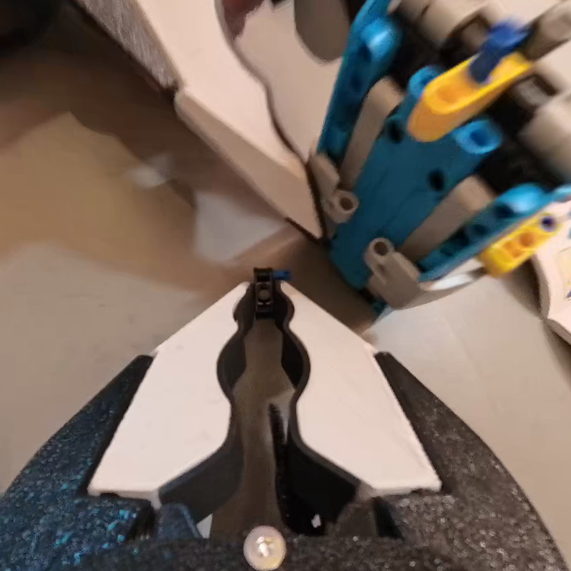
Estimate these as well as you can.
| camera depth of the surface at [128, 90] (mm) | 203 |
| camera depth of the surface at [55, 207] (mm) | 177 |
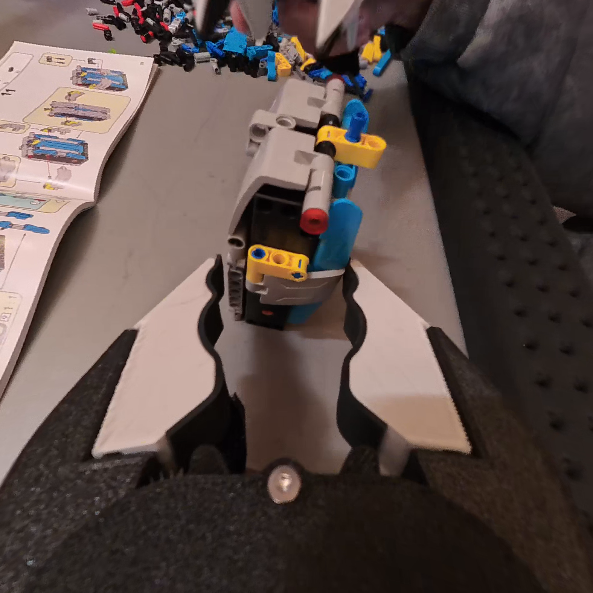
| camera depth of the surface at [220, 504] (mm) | 50 |
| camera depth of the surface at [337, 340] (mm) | 190 |
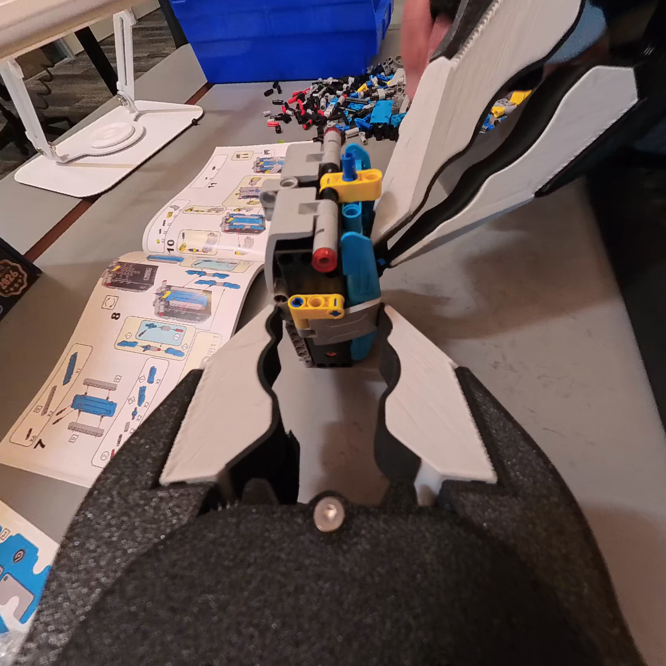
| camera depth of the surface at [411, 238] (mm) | 123 |
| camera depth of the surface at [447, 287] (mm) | 212 |
